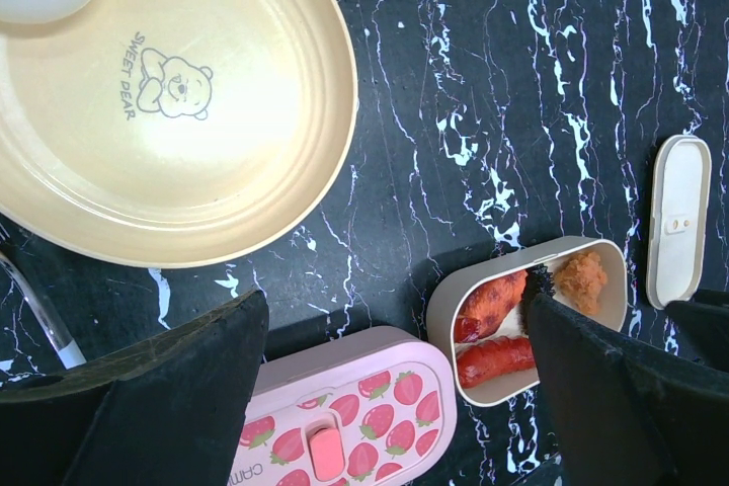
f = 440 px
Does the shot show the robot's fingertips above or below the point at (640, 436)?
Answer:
above
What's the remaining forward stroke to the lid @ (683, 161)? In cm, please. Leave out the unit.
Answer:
28.4
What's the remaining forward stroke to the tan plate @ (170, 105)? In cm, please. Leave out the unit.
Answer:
12.9
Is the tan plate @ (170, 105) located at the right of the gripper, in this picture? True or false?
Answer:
false
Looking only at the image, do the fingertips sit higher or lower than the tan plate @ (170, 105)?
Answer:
lower
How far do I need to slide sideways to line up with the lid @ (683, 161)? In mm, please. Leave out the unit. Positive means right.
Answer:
302
